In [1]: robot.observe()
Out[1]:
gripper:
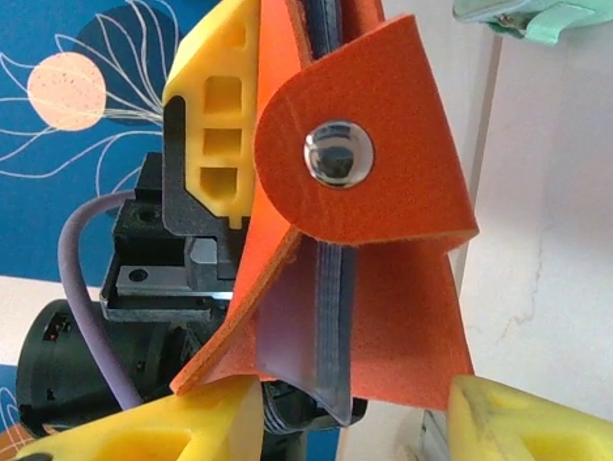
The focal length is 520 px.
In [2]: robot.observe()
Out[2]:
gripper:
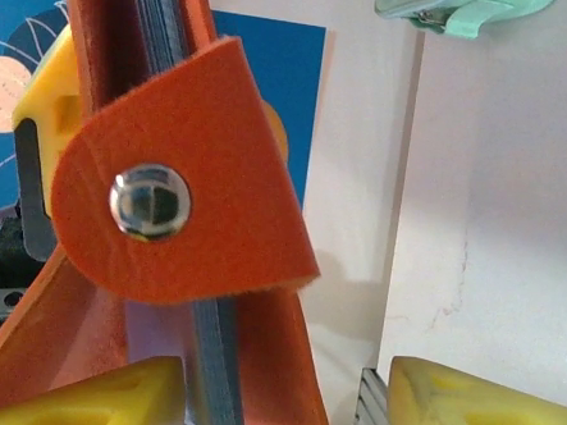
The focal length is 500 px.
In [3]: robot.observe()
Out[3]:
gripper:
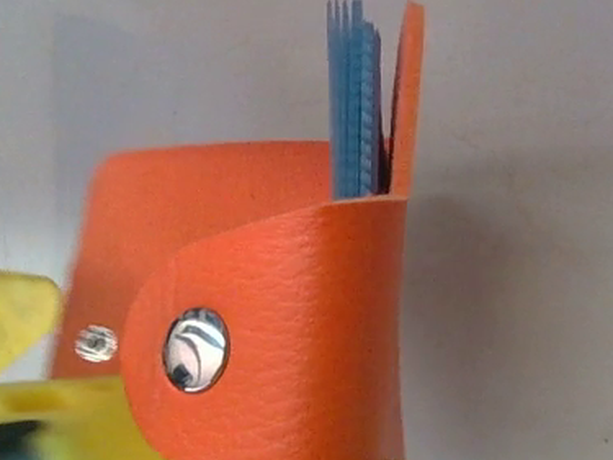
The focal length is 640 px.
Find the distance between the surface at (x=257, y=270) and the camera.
68 millimetres
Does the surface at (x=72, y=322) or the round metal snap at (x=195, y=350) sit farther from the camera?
the surface at (x=72, y=322)
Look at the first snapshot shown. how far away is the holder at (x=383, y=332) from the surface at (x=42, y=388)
181 millimetres
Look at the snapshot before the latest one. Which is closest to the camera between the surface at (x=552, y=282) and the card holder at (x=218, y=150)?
the card holder at (x=218, y=150)
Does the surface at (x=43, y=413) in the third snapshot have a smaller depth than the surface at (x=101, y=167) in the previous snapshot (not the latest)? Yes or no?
no
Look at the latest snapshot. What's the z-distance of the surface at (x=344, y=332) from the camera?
67 millimetres
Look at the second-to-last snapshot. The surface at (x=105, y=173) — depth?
63 millimetres
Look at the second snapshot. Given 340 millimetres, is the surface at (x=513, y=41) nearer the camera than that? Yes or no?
no
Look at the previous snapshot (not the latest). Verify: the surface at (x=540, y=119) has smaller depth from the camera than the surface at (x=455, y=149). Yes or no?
yes
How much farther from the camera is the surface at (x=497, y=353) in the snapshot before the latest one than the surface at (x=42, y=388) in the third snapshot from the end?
210 millimetres
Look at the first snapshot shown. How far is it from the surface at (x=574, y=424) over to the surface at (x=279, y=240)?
51 millimetres
